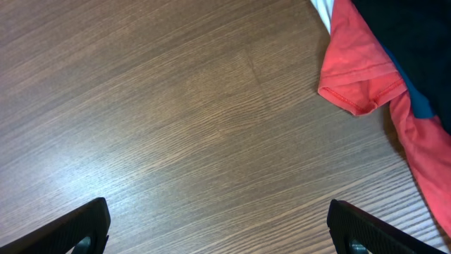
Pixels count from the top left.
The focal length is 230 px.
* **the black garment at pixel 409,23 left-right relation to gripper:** right
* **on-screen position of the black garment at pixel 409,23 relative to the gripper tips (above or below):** above
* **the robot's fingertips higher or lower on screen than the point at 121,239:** higher
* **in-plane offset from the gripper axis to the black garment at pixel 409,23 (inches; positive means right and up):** [8.8, 2.8]
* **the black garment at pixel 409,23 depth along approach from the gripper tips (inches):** 9.1
